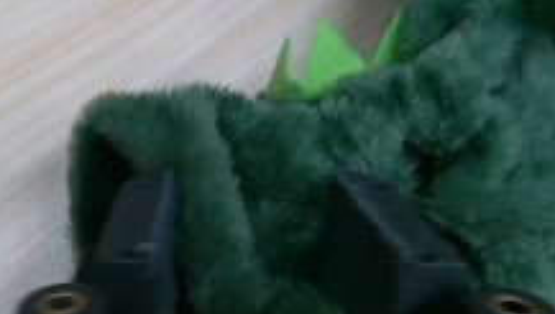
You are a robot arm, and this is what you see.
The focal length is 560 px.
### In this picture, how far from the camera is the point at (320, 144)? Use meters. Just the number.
0.104

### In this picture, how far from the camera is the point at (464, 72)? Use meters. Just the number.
0.109

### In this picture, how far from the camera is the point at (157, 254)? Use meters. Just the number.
0.073

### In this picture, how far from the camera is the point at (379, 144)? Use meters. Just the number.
0.106

